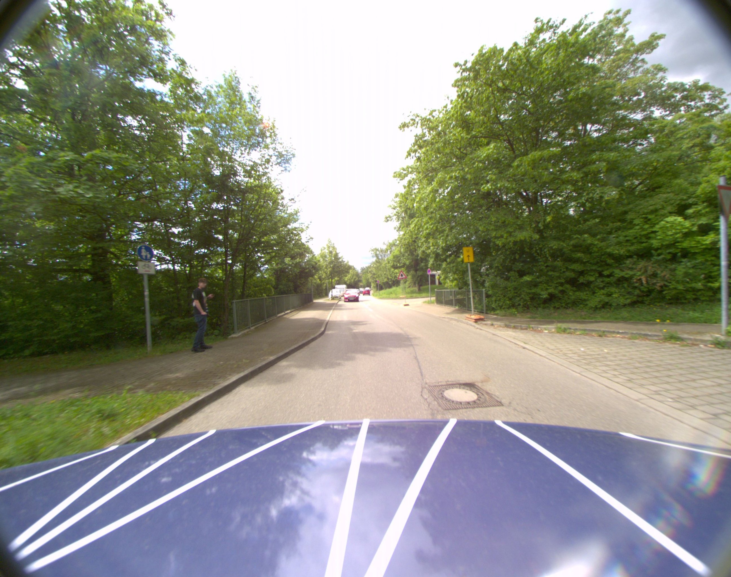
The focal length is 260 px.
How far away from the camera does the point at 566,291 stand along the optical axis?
31.3 ft

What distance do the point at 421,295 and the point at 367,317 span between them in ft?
70.9

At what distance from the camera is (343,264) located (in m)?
35.9

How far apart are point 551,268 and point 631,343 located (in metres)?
4.69

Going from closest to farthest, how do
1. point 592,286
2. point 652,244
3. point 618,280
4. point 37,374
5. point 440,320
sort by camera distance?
point 37,374
point 652,244
point 618,280
point 592,286
point 440,320

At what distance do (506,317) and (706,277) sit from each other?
17.1 feet

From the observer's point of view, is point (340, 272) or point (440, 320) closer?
point (440, 320)

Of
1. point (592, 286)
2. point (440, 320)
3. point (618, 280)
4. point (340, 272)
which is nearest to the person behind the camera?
point (618, 280)

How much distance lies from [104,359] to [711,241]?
16.5 meters

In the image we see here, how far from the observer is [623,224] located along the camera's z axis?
9.71 meters

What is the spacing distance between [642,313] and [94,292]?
15.9 meters

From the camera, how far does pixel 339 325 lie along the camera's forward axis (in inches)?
465

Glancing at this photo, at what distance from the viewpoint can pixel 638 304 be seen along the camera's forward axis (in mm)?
8422

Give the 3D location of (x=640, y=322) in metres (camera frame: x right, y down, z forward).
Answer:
(7.94, 0.90, 7.46)

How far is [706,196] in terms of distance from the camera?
7.09 metres

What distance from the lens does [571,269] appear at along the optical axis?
9.29 metres

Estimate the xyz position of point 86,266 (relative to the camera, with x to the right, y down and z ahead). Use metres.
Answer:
(-8.61, -0.75, 7.88)

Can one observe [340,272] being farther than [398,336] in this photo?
Yes

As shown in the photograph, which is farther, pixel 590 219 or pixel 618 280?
pixel 590 219

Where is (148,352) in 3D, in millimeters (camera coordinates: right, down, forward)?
(-6390, 1787, 7502)

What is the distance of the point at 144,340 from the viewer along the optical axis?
9501 millimetres

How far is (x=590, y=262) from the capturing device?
8910mm

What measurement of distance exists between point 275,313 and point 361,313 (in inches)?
230
